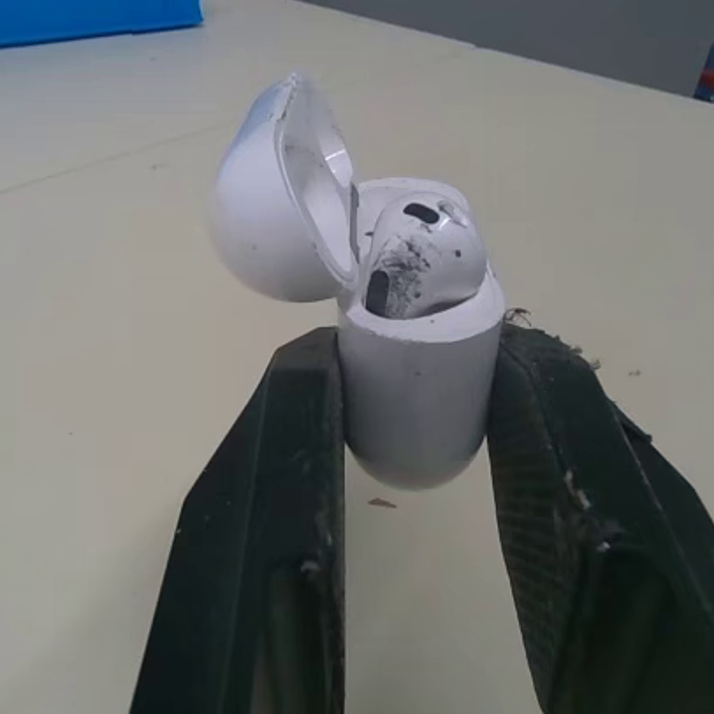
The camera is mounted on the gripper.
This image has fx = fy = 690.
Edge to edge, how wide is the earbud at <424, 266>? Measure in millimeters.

13

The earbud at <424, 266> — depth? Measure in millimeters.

76

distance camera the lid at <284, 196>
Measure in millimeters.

70

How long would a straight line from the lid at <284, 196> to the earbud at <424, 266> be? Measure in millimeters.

17

